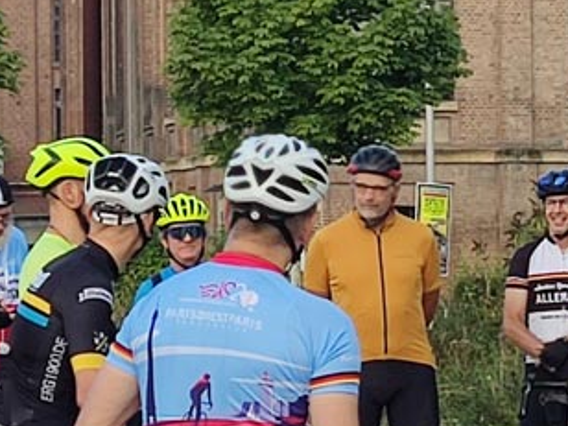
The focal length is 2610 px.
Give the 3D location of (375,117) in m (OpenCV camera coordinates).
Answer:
(1.33, -1.40, 38.24)

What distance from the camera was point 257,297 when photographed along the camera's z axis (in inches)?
232

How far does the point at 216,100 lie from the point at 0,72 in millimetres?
17832

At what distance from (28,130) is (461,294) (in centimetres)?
4446

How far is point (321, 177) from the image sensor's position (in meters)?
6.12

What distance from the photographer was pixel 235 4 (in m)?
38.3

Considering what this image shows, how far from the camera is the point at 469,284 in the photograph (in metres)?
29.5

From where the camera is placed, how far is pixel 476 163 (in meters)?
49.7

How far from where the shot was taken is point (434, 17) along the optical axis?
38.8 m

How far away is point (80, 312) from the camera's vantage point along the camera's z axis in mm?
7688

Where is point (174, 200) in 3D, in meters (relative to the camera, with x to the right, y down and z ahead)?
(-0.34, -0.04, 8.34)

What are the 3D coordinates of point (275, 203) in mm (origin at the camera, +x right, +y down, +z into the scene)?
(-18, -21, 6009)

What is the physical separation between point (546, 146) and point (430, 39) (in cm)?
1165

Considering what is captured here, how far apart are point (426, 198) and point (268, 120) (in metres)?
9.90

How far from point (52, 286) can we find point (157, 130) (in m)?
51.8

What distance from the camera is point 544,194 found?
11.9 metres

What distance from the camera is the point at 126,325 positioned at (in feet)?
20.5
